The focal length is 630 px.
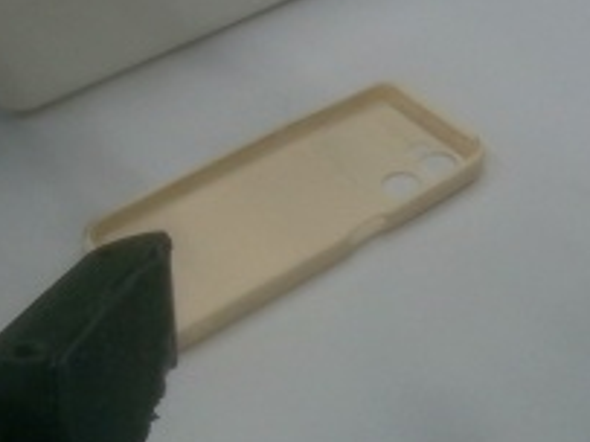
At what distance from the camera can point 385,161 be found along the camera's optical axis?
292mm

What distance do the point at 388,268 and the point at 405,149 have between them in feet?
0.24

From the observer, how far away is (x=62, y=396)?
6.6 cm

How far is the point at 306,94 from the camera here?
1.114 feet

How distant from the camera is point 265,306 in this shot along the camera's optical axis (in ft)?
0.80

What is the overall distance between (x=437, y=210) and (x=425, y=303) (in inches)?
1.94

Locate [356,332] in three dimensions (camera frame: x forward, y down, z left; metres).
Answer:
(0.230, 0.041, -0.023)

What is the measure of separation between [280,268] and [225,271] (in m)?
0.02

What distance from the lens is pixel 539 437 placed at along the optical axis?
0.624 feet

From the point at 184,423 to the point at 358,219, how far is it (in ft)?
0.35

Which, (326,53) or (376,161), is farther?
(326,53)

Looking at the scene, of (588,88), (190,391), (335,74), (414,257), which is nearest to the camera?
(190,391)

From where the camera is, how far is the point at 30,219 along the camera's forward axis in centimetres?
30.3

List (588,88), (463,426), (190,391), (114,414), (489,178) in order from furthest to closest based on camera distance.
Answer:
1. (588,88)
2. (489,178)
3. (190,391)
4. (463,426)
5. (114,414)

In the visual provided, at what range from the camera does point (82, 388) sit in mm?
70

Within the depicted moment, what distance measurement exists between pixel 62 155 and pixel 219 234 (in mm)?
112

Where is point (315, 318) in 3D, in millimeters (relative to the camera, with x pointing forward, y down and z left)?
(237, 36, -8)

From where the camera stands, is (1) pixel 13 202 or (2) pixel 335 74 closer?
(1) pixel 13 202

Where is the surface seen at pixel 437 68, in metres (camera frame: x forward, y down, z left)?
(0.339, -0.083, -0.078)

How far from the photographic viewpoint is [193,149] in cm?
32.1

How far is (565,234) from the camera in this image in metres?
0.24

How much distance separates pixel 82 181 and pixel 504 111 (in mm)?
209

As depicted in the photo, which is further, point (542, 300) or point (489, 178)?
point (489, 178)
